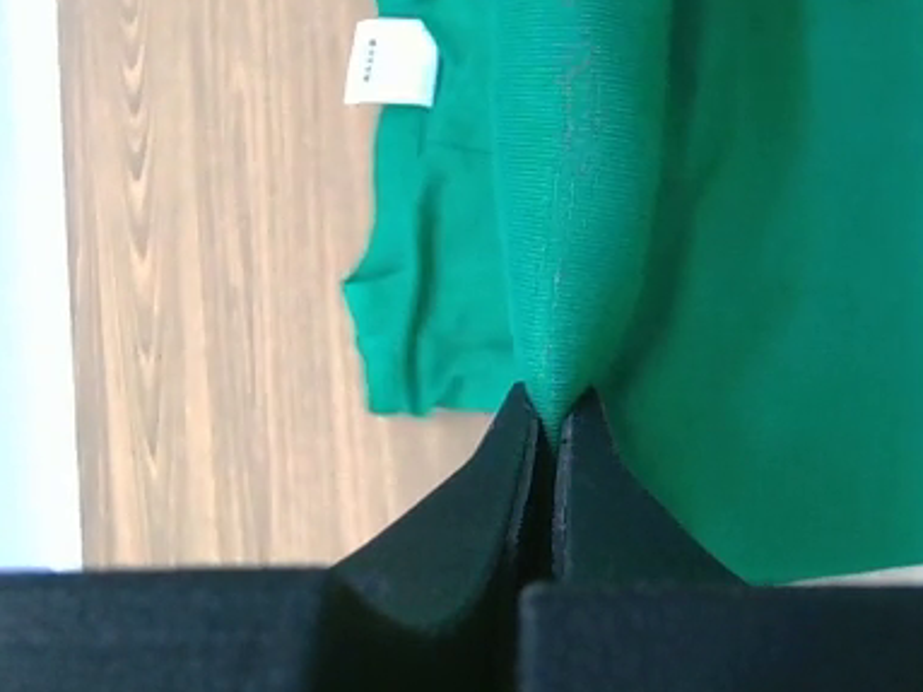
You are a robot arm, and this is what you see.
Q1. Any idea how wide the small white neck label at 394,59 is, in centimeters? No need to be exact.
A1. That'd be about 3 cm.

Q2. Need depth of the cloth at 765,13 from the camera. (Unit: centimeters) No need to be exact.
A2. About 20 cm from the camera.

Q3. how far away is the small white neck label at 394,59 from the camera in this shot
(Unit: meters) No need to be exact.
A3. About 0.33 m from the camera.

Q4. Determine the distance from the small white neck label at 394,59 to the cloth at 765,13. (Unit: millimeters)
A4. It's about 165 mm.

